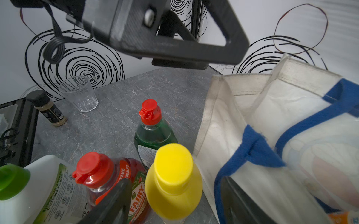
left or right the spice jar at <47, 108>: left
